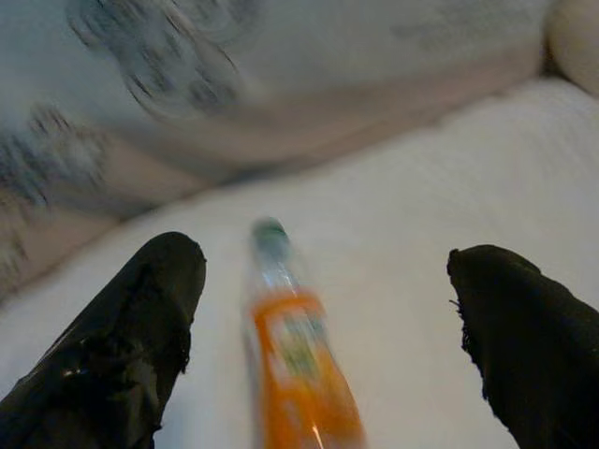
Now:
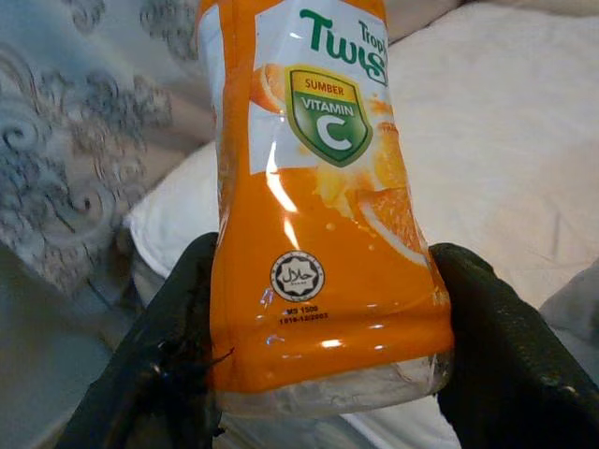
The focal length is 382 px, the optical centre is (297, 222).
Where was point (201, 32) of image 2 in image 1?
moved
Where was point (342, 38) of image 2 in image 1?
moved
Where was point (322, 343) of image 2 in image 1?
moved
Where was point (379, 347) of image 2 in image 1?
moved
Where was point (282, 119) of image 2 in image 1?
moved
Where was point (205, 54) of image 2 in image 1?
moved
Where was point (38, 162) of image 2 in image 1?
out of view
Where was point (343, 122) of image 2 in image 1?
moved
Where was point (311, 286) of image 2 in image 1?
moved
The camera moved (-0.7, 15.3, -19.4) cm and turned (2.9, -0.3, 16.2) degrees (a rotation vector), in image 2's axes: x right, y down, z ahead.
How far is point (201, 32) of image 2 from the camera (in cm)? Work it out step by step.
In image 1: it moved, so can't triangulate
Depth ≈ 9.0 cm
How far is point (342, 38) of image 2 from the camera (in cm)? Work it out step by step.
In image 1: it moved, so can't triangulate
Depth ≈ 8.9 cm
